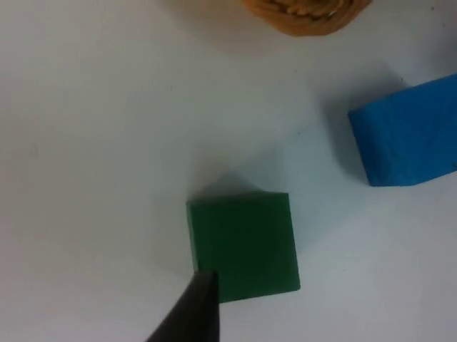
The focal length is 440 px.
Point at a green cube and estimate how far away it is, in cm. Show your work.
Position in the image: (243, 242)
Endpoints: (236, 196), (250, 297)
Size in the image = √((250 − 236)² + (297 − 196)²) = 102 px
Real size ≈ 5.0 cm
Depth = focal length × real size ÷ size in the image = 440 × 5.0 ÷ 102 = 21.6 cm
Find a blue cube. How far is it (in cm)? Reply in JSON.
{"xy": [406, 132], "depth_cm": 23.0}
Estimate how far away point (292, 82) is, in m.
0.27
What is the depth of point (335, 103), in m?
0.28
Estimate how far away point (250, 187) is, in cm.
26.7
